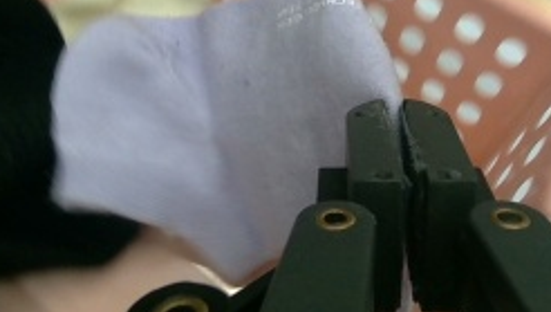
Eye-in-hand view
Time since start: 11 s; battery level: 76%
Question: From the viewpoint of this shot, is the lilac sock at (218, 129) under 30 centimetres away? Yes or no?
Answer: Yes.

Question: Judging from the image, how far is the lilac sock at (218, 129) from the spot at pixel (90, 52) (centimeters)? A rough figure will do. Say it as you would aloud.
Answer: Five centimetres.

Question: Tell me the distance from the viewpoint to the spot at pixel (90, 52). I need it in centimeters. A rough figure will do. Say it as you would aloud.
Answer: Sixteen centimetres.

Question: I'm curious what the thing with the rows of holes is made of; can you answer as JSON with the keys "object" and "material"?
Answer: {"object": "pinkish basket with holes", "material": "probably plastic"}

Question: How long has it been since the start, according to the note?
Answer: It has been 11 s since the start.

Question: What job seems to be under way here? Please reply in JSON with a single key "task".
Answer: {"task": "picking up or moving a piece of laundry with a gripper"}

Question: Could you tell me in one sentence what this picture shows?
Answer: A black gripper is closed on the edge of a lilac piece of fabric that looks like a sock, with a pinkish basket full of holes on the right and something black on the left.

